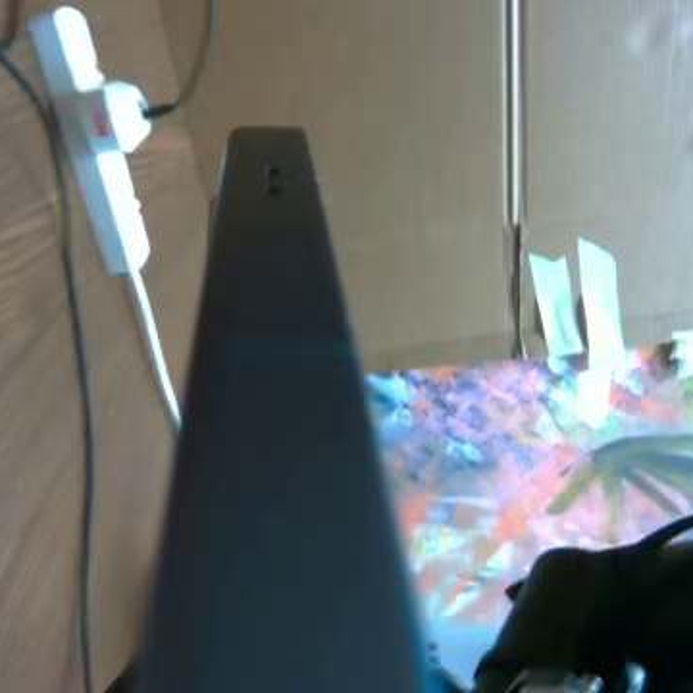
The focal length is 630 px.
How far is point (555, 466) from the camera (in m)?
1.096
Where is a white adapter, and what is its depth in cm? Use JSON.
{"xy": [102, 122], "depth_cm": 46.9}
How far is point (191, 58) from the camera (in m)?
0.843
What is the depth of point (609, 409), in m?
1.032
